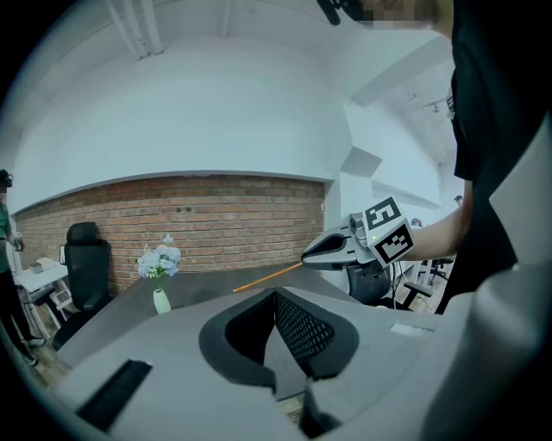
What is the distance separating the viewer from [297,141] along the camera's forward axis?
2.792ft

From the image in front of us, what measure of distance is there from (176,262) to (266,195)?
2.320ft

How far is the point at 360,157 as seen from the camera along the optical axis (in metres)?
0.827

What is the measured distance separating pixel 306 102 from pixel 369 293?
1616mm

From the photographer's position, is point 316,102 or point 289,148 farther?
point 316,102

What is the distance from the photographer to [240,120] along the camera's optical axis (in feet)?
2.358

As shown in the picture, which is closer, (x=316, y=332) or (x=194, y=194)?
(x=316, y=332)

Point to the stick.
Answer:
[260,280]

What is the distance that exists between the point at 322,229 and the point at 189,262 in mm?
1078

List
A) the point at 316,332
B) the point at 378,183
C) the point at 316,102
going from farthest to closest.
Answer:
the point at 378,183 > the point at 316,102 > the point at 316,332

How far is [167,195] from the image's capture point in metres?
0.724

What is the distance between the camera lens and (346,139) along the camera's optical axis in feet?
2.574

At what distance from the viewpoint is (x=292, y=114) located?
829 mm

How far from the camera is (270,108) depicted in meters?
0.775

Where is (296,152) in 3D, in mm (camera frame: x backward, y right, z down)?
(-849, 141, -482)

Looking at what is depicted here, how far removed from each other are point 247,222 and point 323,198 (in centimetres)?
67.1

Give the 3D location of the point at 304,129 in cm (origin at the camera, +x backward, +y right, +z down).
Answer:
(-86.6, 21.9, -69.5)

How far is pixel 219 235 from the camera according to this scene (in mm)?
850
